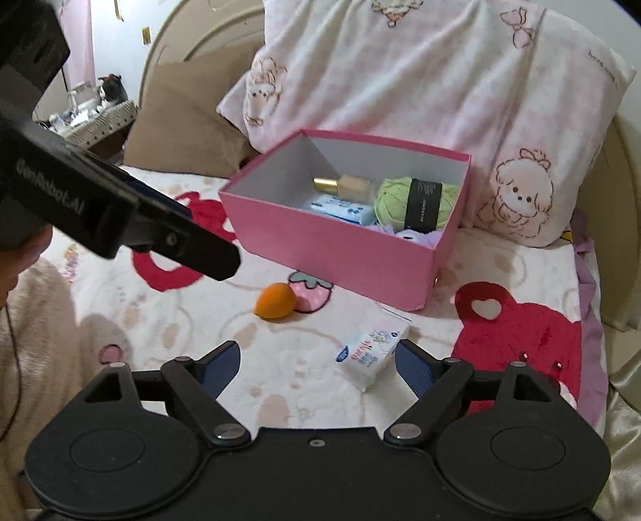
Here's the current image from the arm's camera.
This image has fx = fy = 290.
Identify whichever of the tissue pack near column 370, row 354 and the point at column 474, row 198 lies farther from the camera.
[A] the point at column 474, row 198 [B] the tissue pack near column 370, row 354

[A] the point at column 474, row 198

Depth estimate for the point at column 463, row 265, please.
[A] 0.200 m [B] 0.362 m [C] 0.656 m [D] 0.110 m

[B] 0.362 m

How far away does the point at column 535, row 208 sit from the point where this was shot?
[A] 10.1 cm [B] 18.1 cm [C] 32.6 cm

[C] 32.6 cm

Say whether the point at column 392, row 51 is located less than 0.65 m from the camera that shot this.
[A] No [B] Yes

[B] Yes

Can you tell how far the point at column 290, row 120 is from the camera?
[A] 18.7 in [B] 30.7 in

[A] 18.7 in

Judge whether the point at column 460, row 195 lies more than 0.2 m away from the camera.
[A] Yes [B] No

[A] Yes

